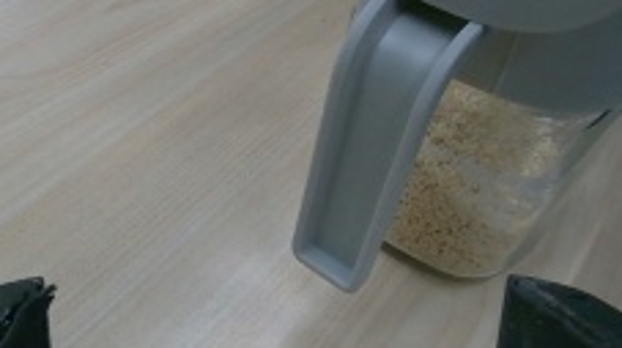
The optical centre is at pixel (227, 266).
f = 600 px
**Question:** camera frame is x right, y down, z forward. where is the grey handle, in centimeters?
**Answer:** (3.6, -4.4, 11.9)

